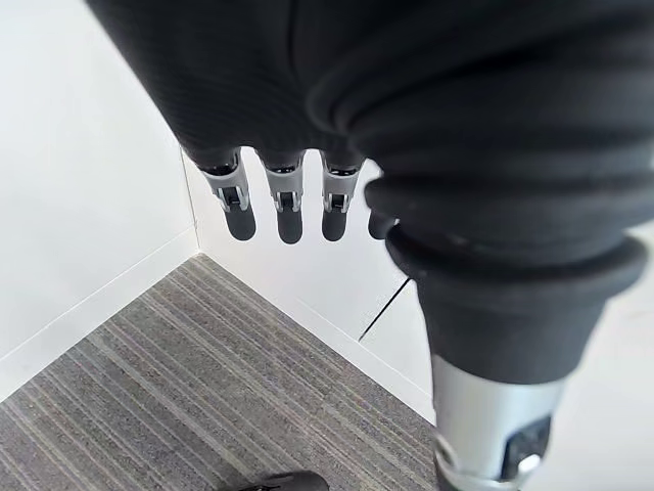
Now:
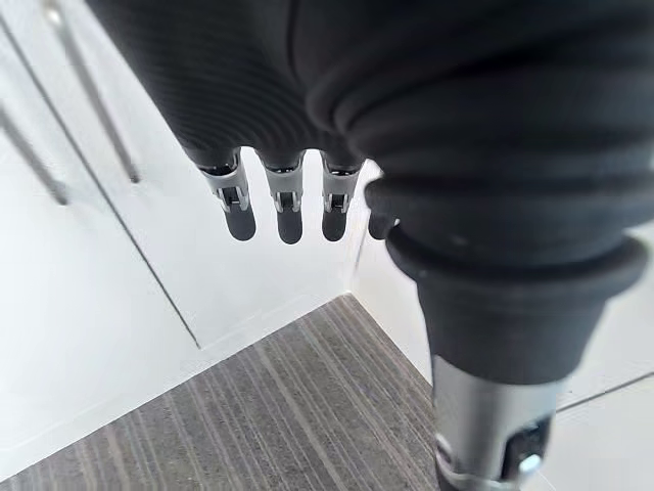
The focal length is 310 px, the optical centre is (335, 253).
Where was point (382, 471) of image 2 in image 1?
[260, 417]
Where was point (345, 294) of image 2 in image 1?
[197, 254]
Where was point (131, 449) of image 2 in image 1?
out of view
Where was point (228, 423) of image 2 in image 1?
[70, 433]
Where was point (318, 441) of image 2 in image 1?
[187, 414]
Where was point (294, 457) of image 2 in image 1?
[161, 440]
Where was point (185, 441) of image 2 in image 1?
[18, 468]
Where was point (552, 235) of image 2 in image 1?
on the gripper
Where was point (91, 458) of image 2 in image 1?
out of view
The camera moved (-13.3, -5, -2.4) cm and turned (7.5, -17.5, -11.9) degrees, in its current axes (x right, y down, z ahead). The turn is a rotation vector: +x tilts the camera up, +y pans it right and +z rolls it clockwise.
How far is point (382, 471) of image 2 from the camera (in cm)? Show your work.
Same point in image 1: (260, 417)
Lens distortion: small
Corrected for the turn = (260, 417) rotated by (-7.5, 17.5, 11.9) degrees = (316, 454)
Shift in x = 316 - 382 = -66 px
Pixels from centre = 316 - 335 = -19 px
Depth = (focal length · move right - pixels from centre · move ahead) / shift = (310 · (-13.3) - (-19) · (-2.4)) / (-66) = (-4123 - 45.6) / (-66) = -4168.6 / (-66) = 63.2 cm
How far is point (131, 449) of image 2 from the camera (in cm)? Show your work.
Same point in image 1: out of view, so can't triangulate
Depth ≈ 62.9 cm
